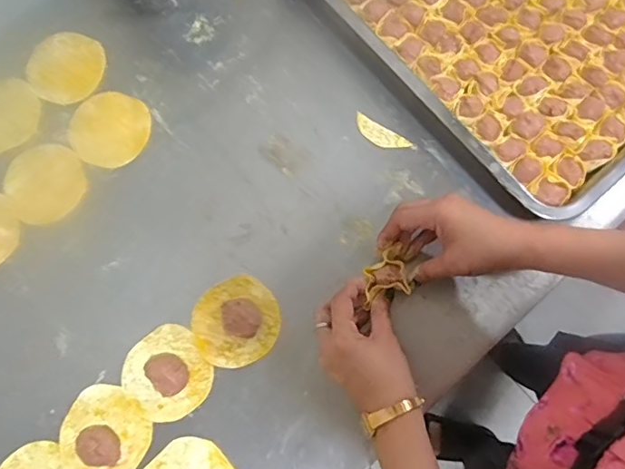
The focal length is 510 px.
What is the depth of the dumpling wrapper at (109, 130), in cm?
53.4
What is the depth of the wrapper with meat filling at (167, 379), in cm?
47.4
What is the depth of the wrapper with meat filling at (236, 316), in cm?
48.3
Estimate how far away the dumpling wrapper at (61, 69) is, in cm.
55.1
